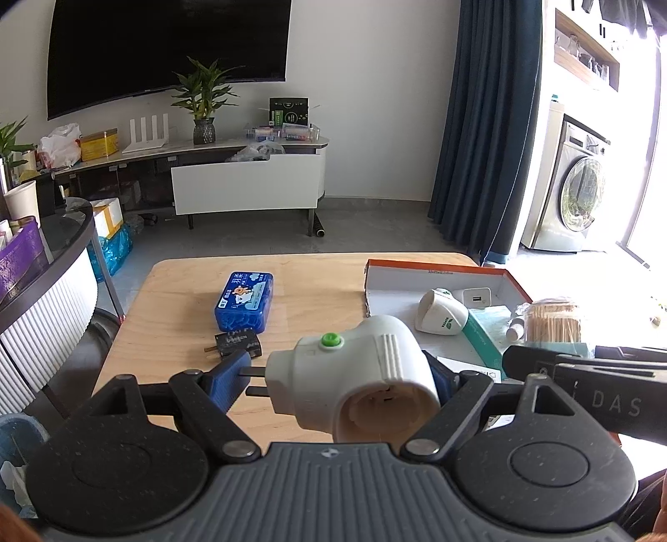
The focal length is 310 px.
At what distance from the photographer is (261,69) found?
3.873 ft

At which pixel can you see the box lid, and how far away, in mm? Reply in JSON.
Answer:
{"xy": [438, 267], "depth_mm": 425}

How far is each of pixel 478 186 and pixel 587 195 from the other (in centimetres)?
93.2

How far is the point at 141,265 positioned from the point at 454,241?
147.0cm

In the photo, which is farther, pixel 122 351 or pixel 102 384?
pixel 122 351

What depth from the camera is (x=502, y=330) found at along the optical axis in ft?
1.092

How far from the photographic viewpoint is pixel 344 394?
94 millimetres

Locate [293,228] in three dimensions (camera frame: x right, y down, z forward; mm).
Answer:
(-189, -277, 1490)

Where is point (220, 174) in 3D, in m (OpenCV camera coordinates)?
(-0.425, -0.421, 1.082)

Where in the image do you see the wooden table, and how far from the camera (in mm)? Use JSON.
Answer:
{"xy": [175, 317], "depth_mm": 361}

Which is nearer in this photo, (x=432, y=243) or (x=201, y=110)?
(x=201, y=110)

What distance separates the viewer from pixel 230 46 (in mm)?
1065

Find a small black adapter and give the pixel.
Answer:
(238, 344)

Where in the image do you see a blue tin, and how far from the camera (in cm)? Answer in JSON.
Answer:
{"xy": [245, 301], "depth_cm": 35.0}

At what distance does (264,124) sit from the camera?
1.388m

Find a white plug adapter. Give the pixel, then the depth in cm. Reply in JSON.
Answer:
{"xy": [359, 375], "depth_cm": 9.5}

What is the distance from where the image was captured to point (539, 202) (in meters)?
1.425

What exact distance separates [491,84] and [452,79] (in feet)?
1.402

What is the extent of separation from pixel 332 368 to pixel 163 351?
286 mm

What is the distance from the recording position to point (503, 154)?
1096 millimetres

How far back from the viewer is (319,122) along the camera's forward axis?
144.3 centimetres

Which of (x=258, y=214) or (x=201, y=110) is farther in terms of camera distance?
(x=258, y=214)
